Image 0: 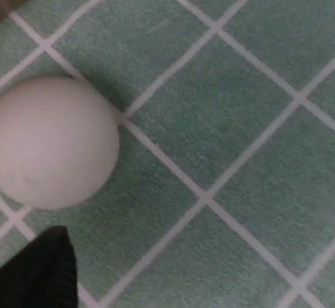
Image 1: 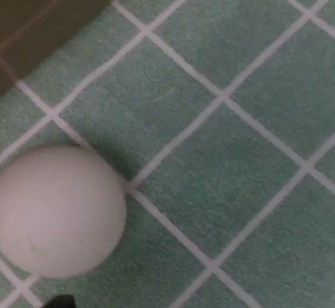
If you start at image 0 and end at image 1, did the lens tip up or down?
Up.

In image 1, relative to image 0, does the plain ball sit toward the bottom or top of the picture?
Bottom.

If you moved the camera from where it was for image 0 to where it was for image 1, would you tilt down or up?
Up.

